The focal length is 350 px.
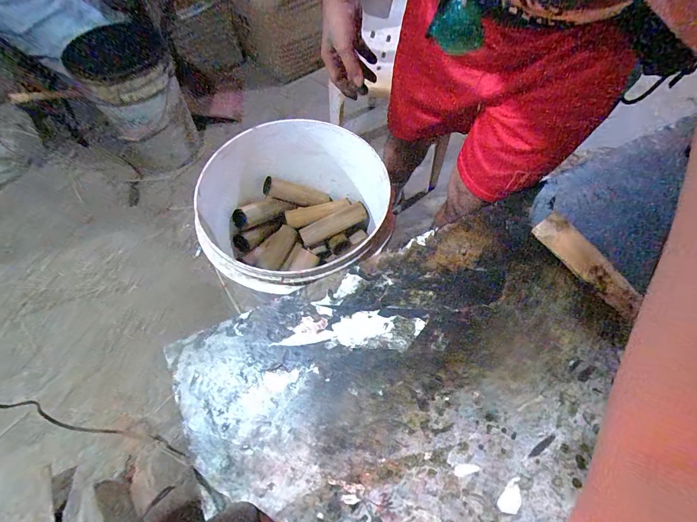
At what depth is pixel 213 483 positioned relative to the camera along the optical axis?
1.443 feet

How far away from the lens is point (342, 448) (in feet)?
1.489

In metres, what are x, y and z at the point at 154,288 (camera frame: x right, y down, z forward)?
(-0.607, 0.085, 1.088)

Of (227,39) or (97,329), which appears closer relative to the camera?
(97,329)

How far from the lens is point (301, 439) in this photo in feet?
1.506

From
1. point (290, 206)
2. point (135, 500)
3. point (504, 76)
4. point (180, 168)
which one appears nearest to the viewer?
point (504, 76)

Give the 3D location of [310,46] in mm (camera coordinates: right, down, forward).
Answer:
(-137, -778, 1261)

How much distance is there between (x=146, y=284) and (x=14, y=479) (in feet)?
1.722

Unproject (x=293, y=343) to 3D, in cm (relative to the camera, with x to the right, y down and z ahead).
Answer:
(-8.2, 12.2, 51.5)

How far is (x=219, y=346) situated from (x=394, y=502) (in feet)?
1.026

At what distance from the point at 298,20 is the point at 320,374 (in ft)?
3.912

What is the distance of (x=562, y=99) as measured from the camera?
48.3cm

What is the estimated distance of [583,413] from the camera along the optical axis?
473 mm

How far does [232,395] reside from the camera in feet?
1.589

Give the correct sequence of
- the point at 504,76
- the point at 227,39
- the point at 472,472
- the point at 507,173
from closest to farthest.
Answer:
the point at 472,472 < the point at 504,76 < the point at 507,173 < the point at 227,39

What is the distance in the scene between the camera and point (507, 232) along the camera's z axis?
23.20 inches

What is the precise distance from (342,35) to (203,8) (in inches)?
28.02

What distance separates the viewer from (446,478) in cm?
44.0

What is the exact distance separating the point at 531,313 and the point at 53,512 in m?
0.881

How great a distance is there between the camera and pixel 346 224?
3.049ft

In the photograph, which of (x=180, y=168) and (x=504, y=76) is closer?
(x=504, y=76)

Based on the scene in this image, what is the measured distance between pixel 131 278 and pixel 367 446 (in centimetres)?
87.4

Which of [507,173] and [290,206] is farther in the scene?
[290,206]
